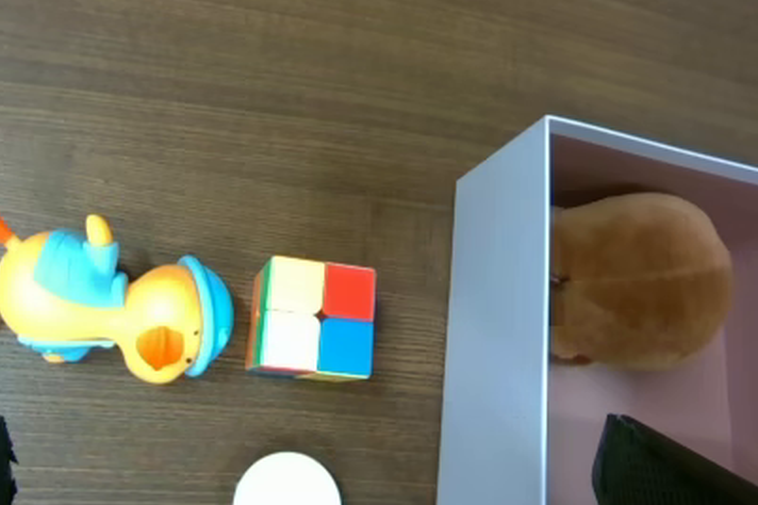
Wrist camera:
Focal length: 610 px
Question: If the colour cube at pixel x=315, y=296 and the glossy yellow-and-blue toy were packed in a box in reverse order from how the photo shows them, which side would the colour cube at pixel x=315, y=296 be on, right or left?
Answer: left

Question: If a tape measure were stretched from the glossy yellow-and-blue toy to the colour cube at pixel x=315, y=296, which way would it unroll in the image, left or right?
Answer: right

